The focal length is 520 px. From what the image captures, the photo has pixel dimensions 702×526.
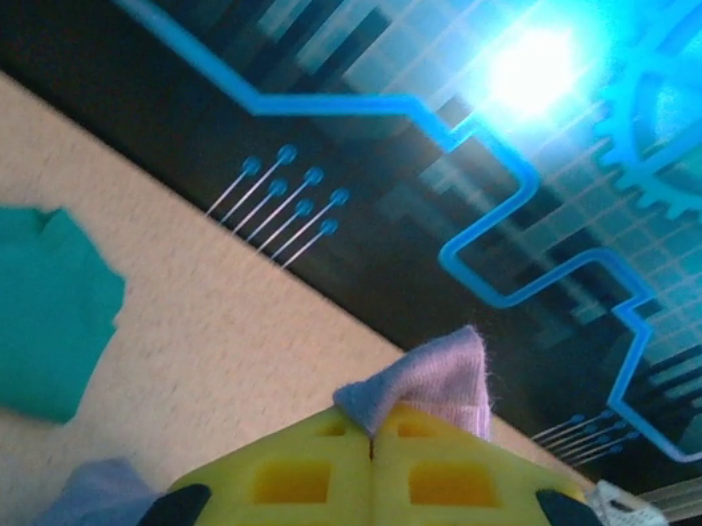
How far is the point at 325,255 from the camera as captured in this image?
2.033ft

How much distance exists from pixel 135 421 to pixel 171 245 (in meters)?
0.184

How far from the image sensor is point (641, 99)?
462 millimetres

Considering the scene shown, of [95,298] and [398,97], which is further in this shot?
[398,97]

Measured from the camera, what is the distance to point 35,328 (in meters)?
0.353

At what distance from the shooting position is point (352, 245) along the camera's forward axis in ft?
1.991

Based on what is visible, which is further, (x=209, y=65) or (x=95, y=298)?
(x=209, y=65)

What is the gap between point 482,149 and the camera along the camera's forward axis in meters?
0.512

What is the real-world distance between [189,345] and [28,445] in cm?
15.3

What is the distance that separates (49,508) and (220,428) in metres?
0.144

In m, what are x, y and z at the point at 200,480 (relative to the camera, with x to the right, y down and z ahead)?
(-0.019, 0.027, 0.067)

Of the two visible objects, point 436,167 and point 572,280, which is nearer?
point 436,167

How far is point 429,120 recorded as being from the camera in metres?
0.497

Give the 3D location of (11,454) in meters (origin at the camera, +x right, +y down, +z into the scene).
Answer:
(-0.223, 0.126, 0.349)

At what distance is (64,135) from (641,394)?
31.40 inches

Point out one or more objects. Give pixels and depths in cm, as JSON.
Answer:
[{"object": "teal shirt", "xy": [19, 308], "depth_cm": 35.2}]

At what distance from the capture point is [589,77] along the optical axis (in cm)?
45.4

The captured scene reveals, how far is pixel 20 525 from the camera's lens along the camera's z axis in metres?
0.333
